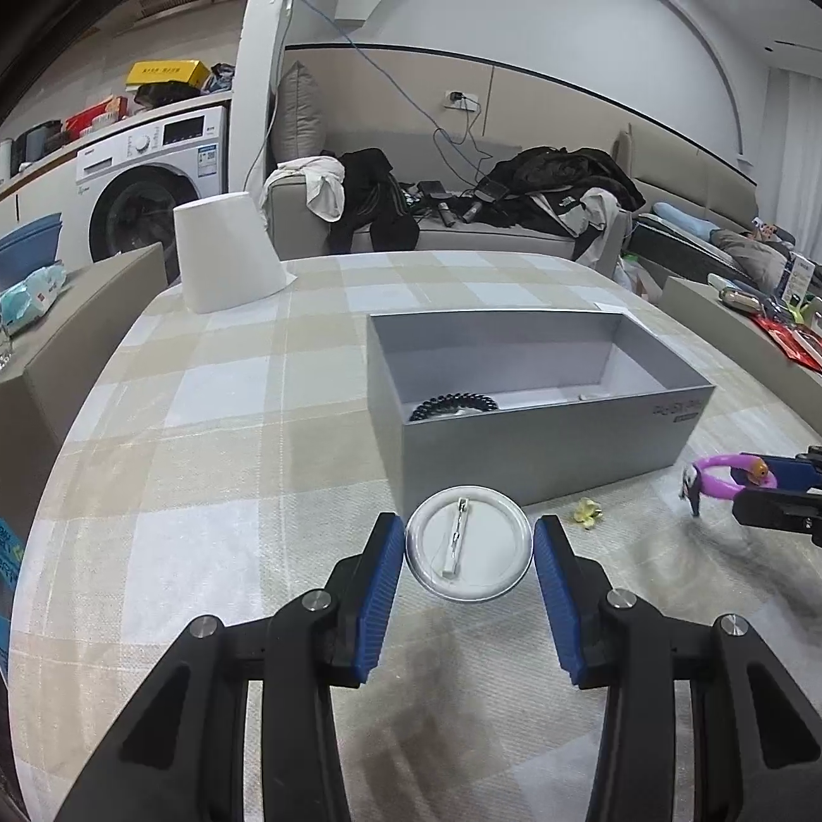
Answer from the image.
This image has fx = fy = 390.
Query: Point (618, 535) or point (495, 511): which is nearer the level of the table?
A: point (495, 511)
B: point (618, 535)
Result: B
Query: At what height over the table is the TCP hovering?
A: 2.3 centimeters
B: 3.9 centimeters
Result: B
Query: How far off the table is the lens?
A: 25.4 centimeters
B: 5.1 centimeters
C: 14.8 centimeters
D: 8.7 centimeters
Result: C
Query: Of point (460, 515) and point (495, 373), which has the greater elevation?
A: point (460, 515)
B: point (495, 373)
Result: A
